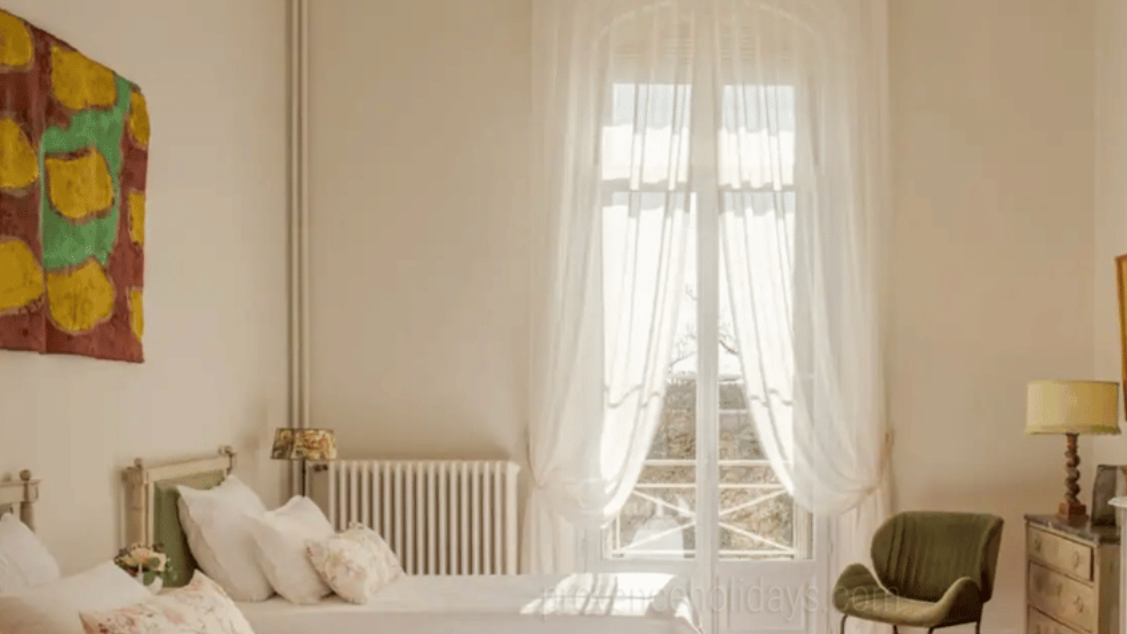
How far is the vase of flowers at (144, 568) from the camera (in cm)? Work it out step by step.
Opposite edges: (118, 551), (162, 585)
Actual size ≈ 19.7 cm
Apparent size = sqrt((162 - 118)^2 + (585 - 551)^2) = 56 px
Focal length ≈ 1110 px
Distance from the camera = focal length * actual size / apparent size = 1110 * 19.7 / 56 = 390.5 cm
